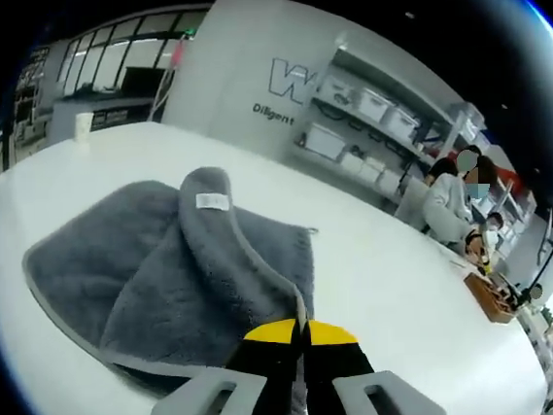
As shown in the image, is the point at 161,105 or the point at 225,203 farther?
the point at 161,105

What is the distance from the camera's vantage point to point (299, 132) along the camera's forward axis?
2.230 metres

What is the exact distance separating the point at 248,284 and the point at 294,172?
0.689 m

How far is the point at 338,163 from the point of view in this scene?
2111 mm

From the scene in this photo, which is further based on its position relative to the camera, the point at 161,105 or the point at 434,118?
the point at 161,105

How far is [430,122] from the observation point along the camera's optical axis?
6.541 feet

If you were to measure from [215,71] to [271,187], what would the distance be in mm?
2235

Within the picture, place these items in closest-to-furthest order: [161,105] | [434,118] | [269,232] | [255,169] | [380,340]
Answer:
[380,340]
[269,232]
[255,169]
[434,118]
[161,105]

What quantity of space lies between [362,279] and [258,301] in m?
0.259

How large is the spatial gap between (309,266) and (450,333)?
0.367m

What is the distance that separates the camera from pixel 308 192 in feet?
2.135

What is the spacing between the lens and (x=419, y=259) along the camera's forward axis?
53.9 cm

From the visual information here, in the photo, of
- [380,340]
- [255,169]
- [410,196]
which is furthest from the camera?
[410,196]

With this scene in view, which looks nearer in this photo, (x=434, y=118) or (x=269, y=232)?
(x=269, y=232)

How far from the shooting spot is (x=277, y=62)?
2004mm

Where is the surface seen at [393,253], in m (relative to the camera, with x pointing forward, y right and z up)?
(0.499, 0.326, -0.124)

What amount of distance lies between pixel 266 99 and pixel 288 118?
13.78 inches

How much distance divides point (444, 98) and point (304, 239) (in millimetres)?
3166

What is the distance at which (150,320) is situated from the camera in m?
0.136

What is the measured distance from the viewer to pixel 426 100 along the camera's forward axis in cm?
142.9

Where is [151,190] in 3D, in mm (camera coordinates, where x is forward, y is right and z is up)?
(328, -232, 37)

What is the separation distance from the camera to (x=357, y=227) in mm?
556

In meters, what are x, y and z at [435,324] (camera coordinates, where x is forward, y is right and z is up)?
(0.274, 0.325, -0.234)
